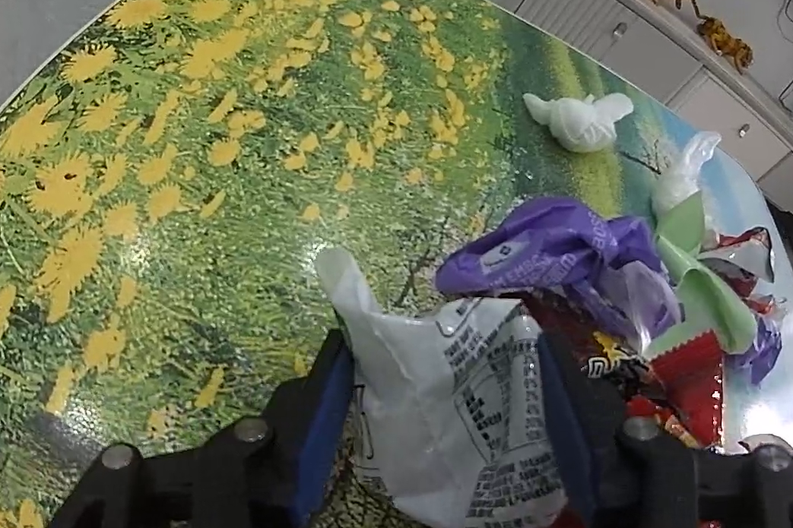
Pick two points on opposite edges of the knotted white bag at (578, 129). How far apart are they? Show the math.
Real size ≈ 3.2 cm
Edge pixels: (578, 99), (578, 153)
Size in pixels = 153 - 99 = 54 px
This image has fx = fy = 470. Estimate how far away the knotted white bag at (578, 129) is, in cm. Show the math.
Depth = focal length · real size / size in pixels = 470 · 3.2 / 54 = 27.9 cm
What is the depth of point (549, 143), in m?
0.275
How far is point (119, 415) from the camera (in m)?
0.098
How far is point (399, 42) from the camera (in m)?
0.266
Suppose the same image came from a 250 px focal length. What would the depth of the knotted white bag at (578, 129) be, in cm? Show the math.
Depth = focal length · real size / size in pixels = 250 · 3.2 / 54 = 14.8 cm
